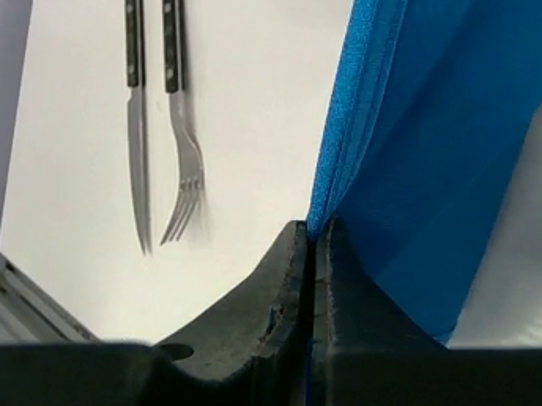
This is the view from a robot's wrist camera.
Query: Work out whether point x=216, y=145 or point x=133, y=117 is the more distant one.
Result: point x=133, y=117
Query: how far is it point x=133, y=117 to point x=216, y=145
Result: approx. 100 mm
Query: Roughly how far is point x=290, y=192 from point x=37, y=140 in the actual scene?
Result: approx. 338 mm
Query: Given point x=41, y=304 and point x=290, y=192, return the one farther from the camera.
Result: point x=41, y=304
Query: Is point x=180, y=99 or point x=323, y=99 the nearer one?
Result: point x=323, y=99
